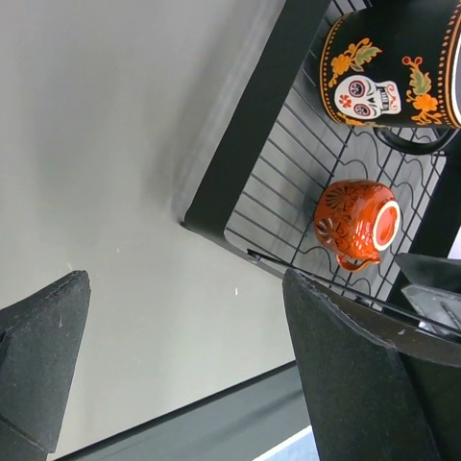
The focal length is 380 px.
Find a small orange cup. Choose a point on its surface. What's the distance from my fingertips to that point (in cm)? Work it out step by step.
Where the fingertips would meet: at (185, 279), depth ~ 14.9 cm
Small orange cup: at (357, 215), depth ~ 35.4 cm
Ahead = object depth - fingertip depth = 35.4 - 14.9 = 20.5 cm
Right of the fingertips ~ 16.5 cm
Down from the fingertips ~ -3.4 cm
Straight-line distance = sqrt(ahead**2 + right**2 + down**2) = sqrt(20.5**2 + 16.5**2 + (-3.4)**2) = 26.5 cm
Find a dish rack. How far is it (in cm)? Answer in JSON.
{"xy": [280, 153], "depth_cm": 35.2}
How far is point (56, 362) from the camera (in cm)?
11.3
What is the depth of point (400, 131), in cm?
45.9
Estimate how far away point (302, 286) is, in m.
0.125
